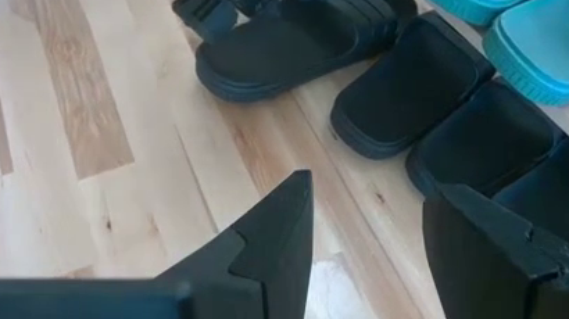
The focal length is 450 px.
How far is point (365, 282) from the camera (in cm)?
37.2
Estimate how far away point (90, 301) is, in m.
0.035
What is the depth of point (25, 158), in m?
0.377
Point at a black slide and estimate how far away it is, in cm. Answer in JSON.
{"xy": [421, 81], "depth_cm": 46.6}
